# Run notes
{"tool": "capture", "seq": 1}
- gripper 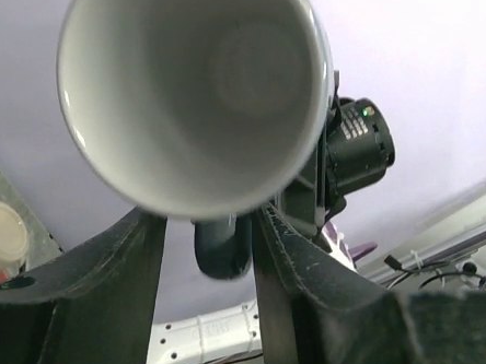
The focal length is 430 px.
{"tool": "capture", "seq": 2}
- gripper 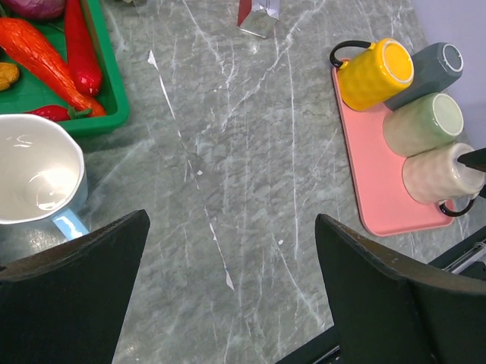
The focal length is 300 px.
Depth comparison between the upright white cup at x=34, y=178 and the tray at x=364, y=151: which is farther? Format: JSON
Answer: {"estimate": "tray"}
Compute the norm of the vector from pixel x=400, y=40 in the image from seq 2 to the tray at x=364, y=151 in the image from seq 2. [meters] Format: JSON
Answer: {"estimate_m": 0.29}
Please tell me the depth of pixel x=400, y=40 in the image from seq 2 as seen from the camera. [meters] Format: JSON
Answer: {"estimate_m": 0.61}
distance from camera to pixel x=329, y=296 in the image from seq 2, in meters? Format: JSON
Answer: {"estimate_m": 0.12}
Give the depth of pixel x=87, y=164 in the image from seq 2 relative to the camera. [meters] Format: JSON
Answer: {"estimate_m": 0.33}
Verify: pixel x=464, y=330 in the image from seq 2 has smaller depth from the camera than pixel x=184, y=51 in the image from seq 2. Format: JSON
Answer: {"estimate": true}
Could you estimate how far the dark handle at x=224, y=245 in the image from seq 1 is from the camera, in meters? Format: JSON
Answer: {"estimate_m": 0.14}
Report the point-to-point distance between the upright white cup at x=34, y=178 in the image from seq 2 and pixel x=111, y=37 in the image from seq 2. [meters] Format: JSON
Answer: {"estimate_m": 0.20}
